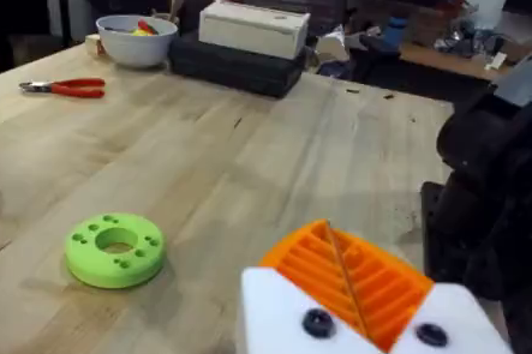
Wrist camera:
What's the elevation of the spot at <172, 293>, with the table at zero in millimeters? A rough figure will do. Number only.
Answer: 0
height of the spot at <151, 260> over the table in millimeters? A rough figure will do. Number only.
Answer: 21
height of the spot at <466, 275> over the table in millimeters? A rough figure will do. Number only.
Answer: 15
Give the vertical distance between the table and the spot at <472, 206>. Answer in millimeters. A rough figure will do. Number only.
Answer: 57
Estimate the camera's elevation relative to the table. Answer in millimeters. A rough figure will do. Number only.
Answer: 278
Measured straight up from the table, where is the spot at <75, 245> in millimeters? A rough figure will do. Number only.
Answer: 21
